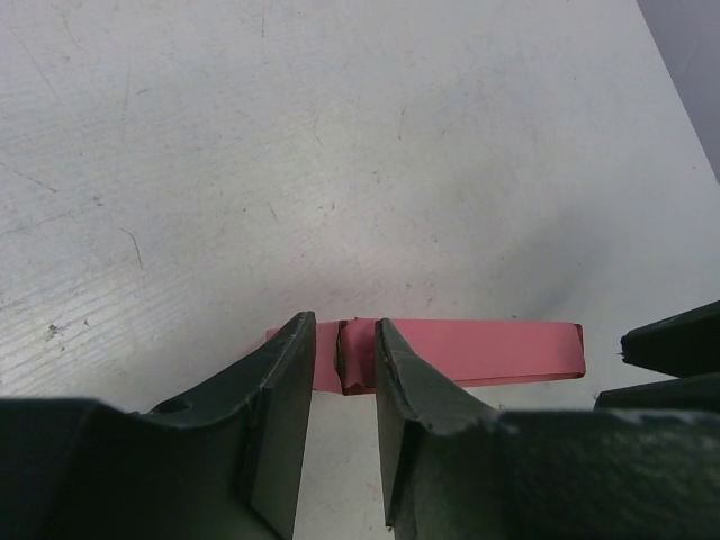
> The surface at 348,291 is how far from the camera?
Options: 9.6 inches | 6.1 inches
9.6 inches
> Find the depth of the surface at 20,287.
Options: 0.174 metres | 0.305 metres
0.174 metres
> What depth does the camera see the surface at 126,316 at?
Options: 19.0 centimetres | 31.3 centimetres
19.0 centimetres
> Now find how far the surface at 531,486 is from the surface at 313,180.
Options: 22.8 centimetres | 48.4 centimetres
22.8 centimetres
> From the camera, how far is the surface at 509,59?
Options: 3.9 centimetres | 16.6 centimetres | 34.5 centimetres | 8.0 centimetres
34.5 centimetres
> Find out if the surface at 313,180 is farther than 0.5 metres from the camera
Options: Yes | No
No
